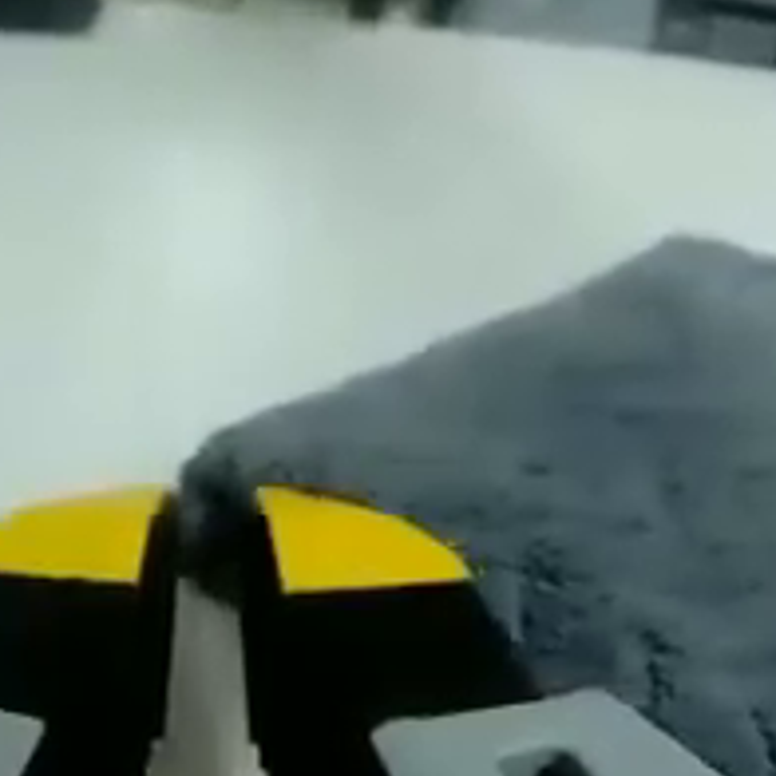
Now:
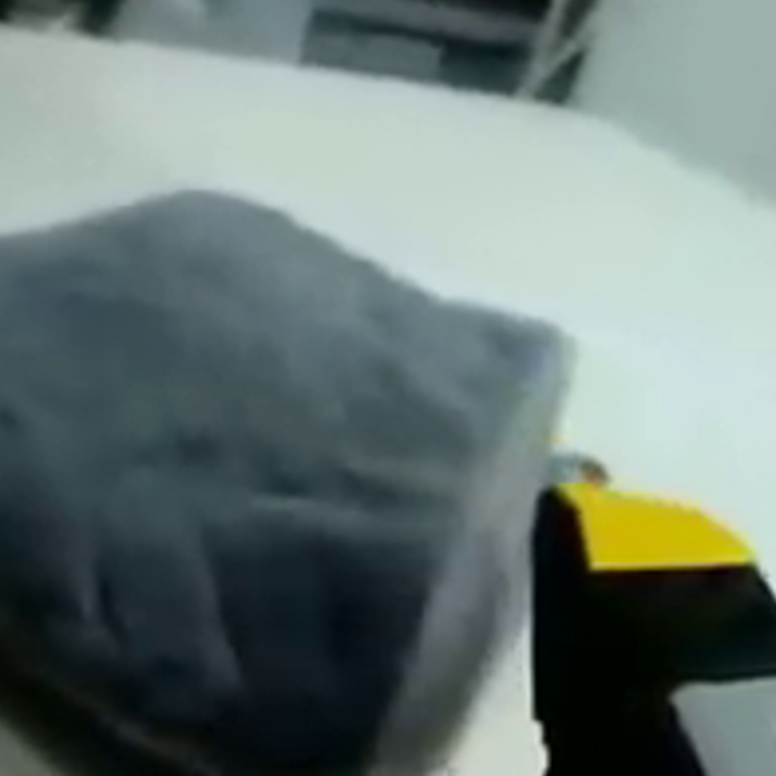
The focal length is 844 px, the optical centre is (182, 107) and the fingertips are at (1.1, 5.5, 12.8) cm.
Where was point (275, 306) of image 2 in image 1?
out of view
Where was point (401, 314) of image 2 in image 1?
out of view
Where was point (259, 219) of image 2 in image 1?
[765, 274]
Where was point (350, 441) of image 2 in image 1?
out of view
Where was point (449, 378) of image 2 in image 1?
out of view
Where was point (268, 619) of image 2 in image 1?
out of view
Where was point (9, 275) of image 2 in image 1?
[546, 374]
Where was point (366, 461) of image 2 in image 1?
out of view
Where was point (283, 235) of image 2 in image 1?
out of view
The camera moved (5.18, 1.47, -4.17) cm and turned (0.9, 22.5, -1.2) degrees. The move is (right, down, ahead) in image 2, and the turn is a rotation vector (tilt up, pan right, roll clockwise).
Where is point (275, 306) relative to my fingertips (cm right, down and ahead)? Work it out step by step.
In image 1: out of view, so can't triangulate
Estimated depth ≈ 22.8 cm
Right of the camera ≈ 2.6 cm
Down from the camera ≈ 5.5 cm
Offset = (right, down, depth) − fingertips = (2.6, 5.5, 22.8) − (1.1, 5.5, 12.8) = (1.5, 0.0, 10.0) cm
Between the fingers? no
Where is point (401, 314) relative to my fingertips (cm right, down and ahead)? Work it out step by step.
In image 1: out of view, so can't triangulate
Estimated depth ≈ 24.0 cm
Right of the camera ≈ 6.5 cm
Down from the camera ≈ 6.2 cm
Offset = (right, down, depth) − fingertips = (6.5, 6.2, 24.0) − (1.1, 5.5, 12.8) = (5.4, 0.7, 11.2) cm
Between the fingers? no
